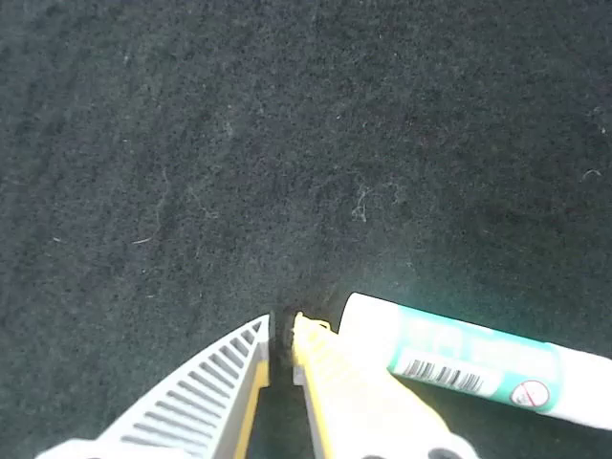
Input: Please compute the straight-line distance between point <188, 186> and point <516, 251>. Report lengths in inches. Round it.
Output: 4 in
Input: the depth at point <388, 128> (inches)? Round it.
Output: 6 in
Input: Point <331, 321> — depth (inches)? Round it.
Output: 6 in
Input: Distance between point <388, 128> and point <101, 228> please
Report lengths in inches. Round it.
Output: 4 in
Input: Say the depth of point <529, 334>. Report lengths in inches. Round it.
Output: 6 in
